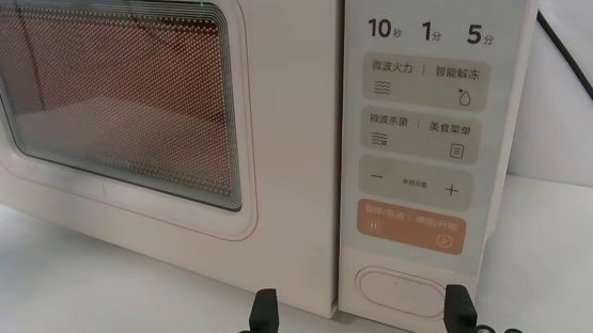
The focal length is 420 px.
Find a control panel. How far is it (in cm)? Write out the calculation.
Pixel: (422, 115)
Edges: (344, 112), (514, 118)
Apparent size = sqrt((514 - 344)**2 + (118 - 112)**2) = 170 px
True size ~ 8.1 cm
Depth = focal length * true size / apparent size = 420 * 8.1 / 170 = 20.0 cm
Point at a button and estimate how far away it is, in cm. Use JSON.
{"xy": [398, 289], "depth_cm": 24.7}
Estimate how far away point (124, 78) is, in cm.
26.8
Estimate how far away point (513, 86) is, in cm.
18.2
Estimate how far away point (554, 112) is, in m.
0.458
